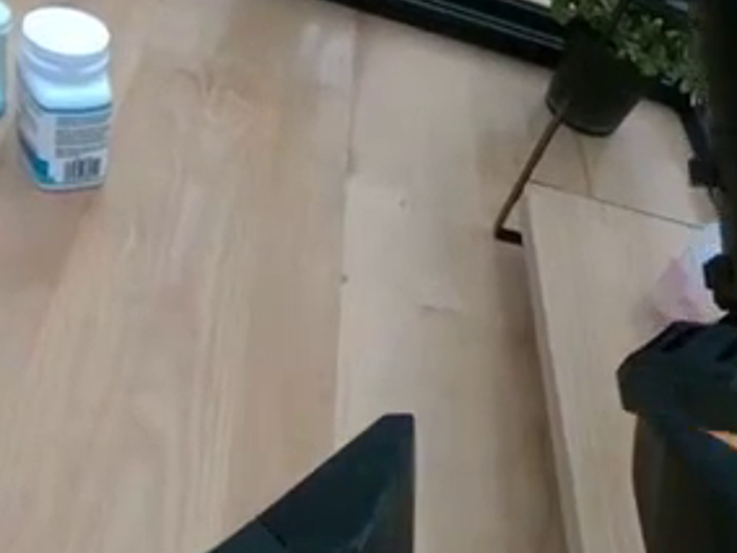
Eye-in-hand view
Operator: I'm wondering how far point <621, 138> is from point <63, 346>.
[A] 0.279 m [B] 0.471 m
Robot: [B] 0.471 m
Operator: Using depth, how far is point <530, 440> from point <120, 382>?
[A] 0.293 m [B] 0.207 m
Robot: [B] 0.207 m
Operator: Find which of point <621, 138> and point <53, 393> lies farther from the camera.
[A] point <53, 393> [B] point <621, 138>
Robot: [B] point <621, 138>
Operator: Point <696, 299> is how far from point <50, 442>?
[A] 0.101 m [B] 0.327 m [C] 0.149 m [D] 0.221 m
Robot: [B] 0.327 m
Operator: Judge whether point <530, 440> lies more than 0.2 m away from the camera.
[A] No [B] Yes
Robot: [B] Yes
Operator: Is it more than 0.9 m from the camera to point <696, 299>?
[A] Yes [B] No
Robot: [B] No
Operator: Report the depth value at point <63, 346>.
[A] 0.744 m [B] 0.396 m
Robot: [B] 0.396 m
Operator: How far does the camera sit from point <120, 382>?
[A] 0.749 m [B] 0.205 m [C] 0.392 m
Robot: [C] 0.392 m
